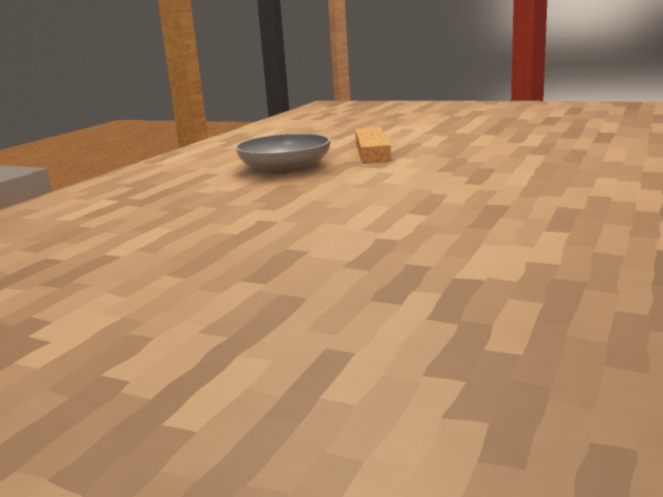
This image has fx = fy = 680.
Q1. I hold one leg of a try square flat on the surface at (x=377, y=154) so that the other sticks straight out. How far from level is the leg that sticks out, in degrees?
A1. 0

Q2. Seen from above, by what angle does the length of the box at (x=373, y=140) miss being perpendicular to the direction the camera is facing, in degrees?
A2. 88

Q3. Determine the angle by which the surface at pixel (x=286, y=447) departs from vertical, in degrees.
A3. 90

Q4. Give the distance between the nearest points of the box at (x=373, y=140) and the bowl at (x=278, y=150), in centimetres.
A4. 3.7

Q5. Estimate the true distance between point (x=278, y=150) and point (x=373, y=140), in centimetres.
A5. 11.9

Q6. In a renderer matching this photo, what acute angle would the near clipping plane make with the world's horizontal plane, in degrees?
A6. 70

